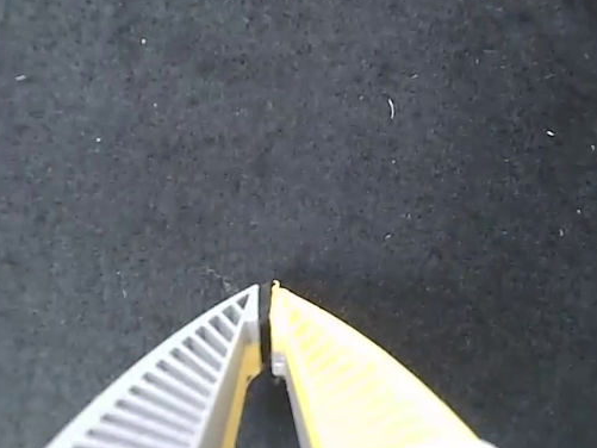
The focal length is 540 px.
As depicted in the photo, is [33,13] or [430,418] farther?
[33,13]

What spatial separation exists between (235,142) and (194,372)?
0.06 m

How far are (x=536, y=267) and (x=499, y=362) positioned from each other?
2.6 cm

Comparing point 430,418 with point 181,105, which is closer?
point 430,418

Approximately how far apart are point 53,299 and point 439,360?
0.10 metres

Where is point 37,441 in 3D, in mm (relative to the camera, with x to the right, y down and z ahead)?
(-62, 51, 129)

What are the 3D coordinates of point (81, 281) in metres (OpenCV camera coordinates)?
(-0.053, 0.014, 0.132)

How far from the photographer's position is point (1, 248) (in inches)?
5.17

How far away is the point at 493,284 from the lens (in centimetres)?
13.9

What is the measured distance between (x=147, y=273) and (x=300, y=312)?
4.2 cm

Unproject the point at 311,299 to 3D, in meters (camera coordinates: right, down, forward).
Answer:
(0.003, 0.019, 0.136)

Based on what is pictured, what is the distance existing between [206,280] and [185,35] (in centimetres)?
6.3

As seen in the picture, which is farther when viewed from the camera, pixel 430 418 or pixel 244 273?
pixel 244 273

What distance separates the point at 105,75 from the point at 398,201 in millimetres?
81

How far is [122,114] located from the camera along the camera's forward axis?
0.14 m

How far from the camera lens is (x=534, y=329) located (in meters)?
0.14

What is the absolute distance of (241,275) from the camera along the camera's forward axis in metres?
0.14

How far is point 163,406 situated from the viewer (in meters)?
0.09

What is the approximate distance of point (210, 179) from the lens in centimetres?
13.6

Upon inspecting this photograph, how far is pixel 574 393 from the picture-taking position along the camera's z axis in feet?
0.46

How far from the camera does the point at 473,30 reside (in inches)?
5.65
